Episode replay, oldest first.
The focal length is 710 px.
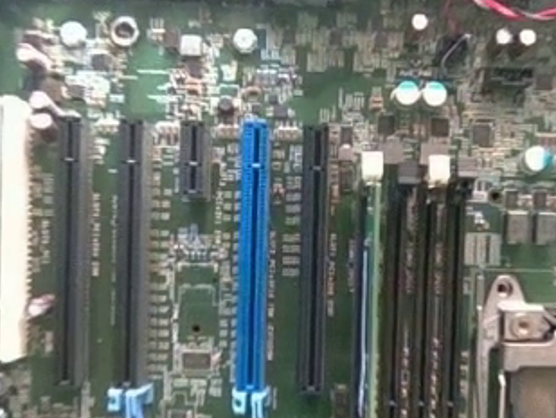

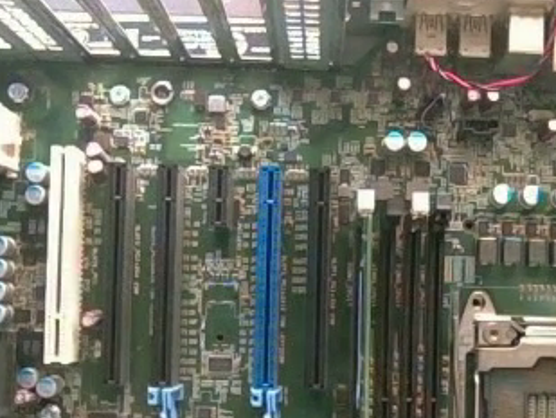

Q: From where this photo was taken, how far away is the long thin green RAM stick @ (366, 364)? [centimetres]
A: 26.3 centimetres.
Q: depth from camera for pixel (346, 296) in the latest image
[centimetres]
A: 29.5 centimetres.
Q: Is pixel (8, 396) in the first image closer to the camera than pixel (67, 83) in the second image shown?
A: Yes.
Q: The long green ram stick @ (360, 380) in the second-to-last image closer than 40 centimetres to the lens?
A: Yes.
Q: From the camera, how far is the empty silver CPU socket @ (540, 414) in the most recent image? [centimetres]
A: 28.1 centimetres.
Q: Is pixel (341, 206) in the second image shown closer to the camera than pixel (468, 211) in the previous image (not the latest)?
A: No.
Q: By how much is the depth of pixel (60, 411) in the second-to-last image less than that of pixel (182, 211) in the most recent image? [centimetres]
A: 5.2 centimetres.
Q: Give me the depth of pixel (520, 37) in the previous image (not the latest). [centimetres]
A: 23.8 centimetres.
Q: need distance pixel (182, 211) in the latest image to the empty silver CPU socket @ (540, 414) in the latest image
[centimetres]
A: 17.2 centimetres.
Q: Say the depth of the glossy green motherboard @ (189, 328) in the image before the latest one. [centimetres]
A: 24.9 centimetres.
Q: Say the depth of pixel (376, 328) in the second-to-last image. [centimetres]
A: 24.0 centimetres.
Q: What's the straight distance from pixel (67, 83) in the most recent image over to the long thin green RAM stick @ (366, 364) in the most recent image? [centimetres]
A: 17.1 centimetres.
